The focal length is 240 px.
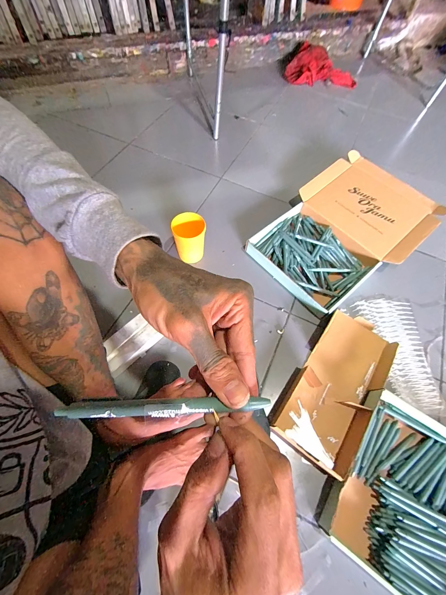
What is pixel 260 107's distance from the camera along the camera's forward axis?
42.08 inches

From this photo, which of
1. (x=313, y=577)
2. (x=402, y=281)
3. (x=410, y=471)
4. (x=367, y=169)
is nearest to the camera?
(x=313, y=577)

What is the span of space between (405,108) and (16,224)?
63.31 inches

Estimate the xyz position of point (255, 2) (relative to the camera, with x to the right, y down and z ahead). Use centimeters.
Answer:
(14.7, -132.9, 107.8)

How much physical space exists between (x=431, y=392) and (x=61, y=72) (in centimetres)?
175.4

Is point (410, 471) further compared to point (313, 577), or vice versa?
point (410, 471)

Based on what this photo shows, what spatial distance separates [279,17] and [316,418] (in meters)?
1.68

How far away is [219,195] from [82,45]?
896 mm

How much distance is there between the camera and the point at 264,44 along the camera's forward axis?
3.771 ft

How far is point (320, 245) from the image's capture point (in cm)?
71.9

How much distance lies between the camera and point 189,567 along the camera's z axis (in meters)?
0.14

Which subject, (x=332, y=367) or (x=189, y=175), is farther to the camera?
(x=189, y=175)

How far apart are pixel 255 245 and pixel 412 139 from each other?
1045 millimetres

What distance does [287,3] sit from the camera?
1.09m

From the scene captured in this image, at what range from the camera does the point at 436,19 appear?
4.022ft

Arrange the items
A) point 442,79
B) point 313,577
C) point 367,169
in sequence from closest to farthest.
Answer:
point 313,577
point 367,169
point 442,79

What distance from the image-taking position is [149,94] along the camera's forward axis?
1.17 meters

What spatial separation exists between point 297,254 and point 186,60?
1.13 meters

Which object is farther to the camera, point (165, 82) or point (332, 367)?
point (165, 82)

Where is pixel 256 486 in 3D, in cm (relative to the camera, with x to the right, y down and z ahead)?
(1.8, 10.0, 12.7)

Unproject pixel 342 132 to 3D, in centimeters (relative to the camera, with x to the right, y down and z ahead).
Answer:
(56.3, -77.7, 112.5)

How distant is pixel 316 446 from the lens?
1.615ft

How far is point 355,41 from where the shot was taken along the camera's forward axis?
1.23m
